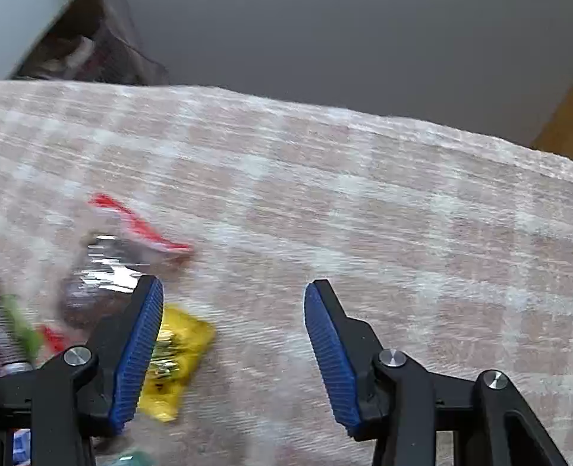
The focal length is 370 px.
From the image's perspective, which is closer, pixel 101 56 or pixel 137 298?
pixel 137 298

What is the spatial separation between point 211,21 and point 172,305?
64.0 cm

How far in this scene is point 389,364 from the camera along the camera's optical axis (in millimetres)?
82

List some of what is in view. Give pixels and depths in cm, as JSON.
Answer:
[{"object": "yellow candy", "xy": [175, 353], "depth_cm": 13.9}]

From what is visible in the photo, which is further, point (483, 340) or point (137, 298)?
point (483, 340)

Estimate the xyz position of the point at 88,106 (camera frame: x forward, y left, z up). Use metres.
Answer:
(0.202, 0.127, 0.081)

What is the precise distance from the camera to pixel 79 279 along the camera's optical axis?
0.147m

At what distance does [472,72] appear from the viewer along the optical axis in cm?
56.3

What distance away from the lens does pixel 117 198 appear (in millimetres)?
176

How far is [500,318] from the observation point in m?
0.142

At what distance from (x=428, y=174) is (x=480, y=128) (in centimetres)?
65.2

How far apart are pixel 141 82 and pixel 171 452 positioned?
91.0 centimetres

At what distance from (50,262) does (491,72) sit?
2.301ft

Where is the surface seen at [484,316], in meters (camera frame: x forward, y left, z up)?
(0.144, -0.089, -0.039)

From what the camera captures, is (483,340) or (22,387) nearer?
(22,387)

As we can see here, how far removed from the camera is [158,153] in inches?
7.24

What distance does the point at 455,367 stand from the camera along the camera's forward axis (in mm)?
138

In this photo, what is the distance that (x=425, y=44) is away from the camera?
54.2 centimetres
